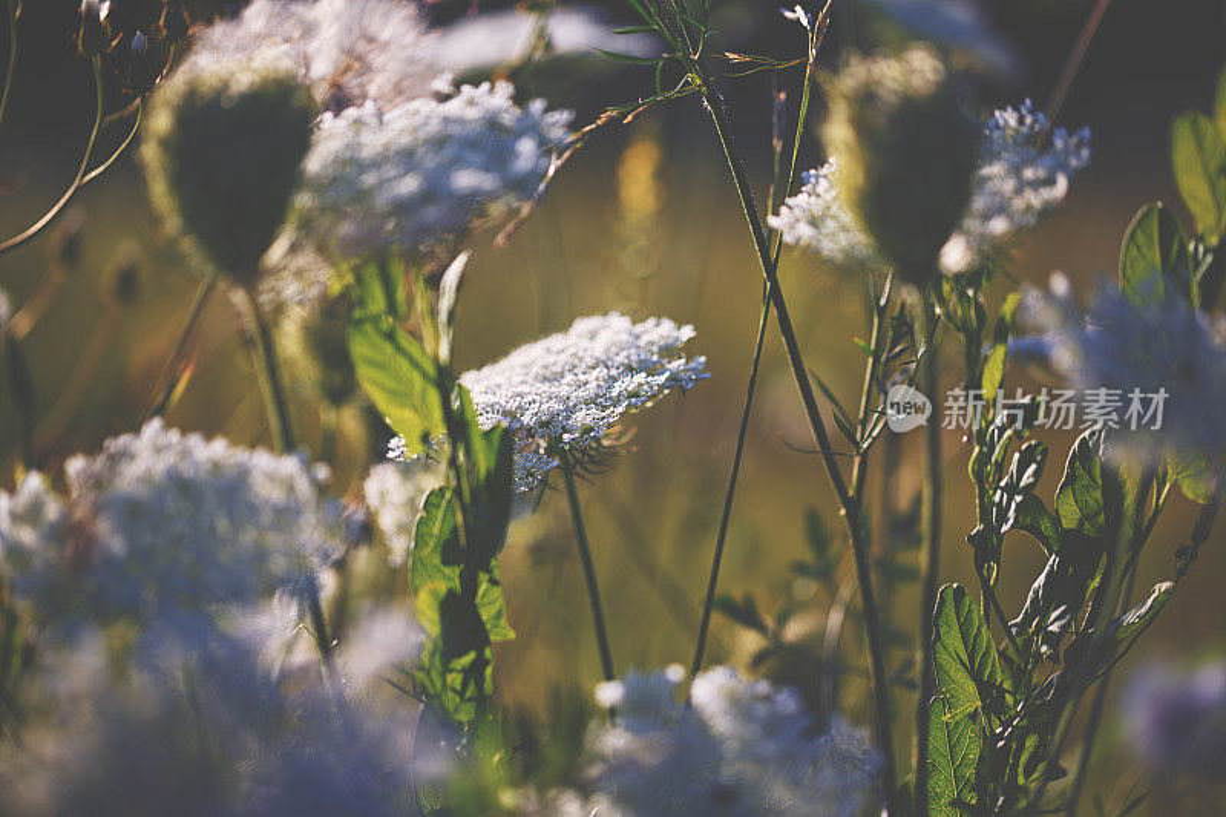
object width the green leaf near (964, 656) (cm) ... 1.5
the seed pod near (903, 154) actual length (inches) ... 2.0
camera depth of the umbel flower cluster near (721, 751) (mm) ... 255
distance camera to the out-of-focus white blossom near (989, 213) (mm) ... 328
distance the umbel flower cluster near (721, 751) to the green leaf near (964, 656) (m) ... 0.074
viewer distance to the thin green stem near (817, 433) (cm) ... 28.3
